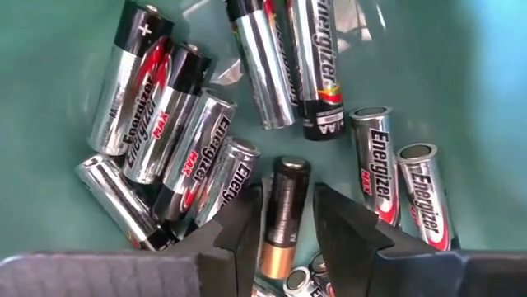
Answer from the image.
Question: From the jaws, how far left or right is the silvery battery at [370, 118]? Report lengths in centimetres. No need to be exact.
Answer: 2cm right

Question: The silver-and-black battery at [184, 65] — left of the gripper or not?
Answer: Yes

